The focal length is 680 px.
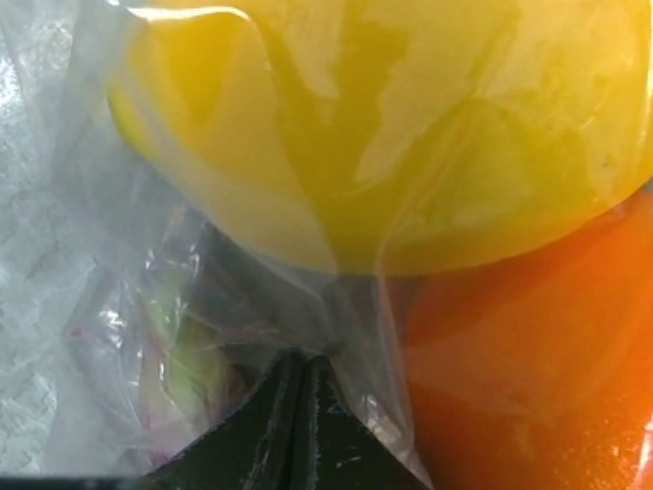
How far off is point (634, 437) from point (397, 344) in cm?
4.6

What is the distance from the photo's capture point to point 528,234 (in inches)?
4.69

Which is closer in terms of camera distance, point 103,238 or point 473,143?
point 473,143

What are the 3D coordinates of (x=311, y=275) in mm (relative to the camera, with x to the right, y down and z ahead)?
(-3, 6, 136)

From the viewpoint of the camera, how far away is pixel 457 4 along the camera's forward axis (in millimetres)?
106

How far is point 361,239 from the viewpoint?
12.2 cm

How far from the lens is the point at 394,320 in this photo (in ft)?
0.438

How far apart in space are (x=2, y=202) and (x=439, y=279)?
89 millimetres

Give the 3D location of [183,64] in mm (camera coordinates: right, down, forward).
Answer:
(-24, -30, 116)

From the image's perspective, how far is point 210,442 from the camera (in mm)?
92

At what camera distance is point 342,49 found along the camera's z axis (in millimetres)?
109

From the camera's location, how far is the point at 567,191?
0.116 m

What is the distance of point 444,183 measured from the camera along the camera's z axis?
11.5 centimetres

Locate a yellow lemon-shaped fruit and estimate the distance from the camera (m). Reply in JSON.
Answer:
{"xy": [421, 61], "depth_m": 0.108}

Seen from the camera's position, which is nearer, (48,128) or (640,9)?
(640,9)

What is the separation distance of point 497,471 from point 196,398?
0.232 feet

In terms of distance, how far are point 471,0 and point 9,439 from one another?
13.9 cm
